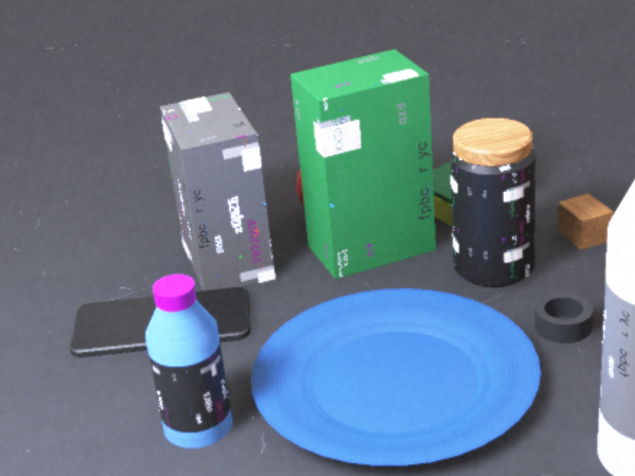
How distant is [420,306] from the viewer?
100.4cm

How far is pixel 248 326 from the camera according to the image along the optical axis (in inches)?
39.68

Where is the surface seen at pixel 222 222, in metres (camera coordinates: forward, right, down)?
(1.037, -0.085, -0.014)

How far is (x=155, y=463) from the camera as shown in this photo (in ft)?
2.870

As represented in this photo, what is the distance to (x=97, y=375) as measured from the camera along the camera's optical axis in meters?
0.977

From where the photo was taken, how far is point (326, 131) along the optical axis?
998 mm

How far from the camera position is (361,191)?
1040mm

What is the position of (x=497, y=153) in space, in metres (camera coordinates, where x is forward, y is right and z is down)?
(0.969, 0.150, -0.070)

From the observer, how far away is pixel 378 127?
1016 mm

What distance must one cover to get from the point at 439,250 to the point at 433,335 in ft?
0.472

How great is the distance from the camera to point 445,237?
3.683 ft

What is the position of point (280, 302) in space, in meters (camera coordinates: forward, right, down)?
(1.050, -0.033, 0.058)

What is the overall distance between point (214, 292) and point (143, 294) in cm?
7.1

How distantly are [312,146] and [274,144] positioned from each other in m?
0.302

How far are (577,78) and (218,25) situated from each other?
0.550m

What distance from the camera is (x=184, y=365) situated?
0.847 metres
